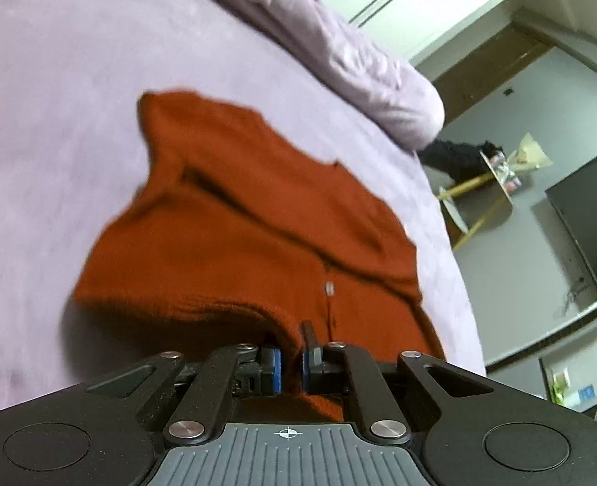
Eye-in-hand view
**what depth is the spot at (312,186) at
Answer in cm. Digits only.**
44.7

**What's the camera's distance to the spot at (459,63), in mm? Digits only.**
3182

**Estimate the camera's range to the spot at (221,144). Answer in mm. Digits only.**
357

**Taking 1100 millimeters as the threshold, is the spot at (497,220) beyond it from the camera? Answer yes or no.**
yes

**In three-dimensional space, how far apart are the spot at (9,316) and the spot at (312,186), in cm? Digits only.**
37.4

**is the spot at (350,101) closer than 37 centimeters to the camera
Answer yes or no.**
no

